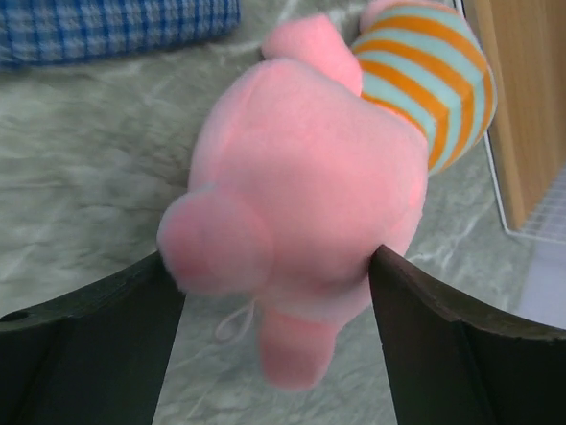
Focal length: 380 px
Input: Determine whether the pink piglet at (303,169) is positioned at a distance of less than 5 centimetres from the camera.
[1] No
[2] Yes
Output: 1
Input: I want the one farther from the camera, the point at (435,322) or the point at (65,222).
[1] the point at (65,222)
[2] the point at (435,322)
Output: 1
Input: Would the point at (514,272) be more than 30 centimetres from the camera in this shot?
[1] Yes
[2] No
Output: 1
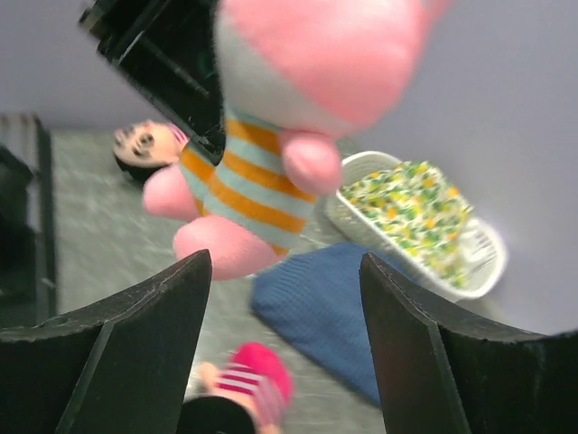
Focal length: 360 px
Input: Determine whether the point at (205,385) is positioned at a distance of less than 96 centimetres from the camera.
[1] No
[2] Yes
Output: 2
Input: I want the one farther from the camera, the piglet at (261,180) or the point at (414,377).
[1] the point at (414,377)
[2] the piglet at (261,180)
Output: 2
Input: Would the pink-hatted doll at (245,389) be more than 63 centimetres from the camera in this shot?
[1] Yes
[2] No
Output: 2
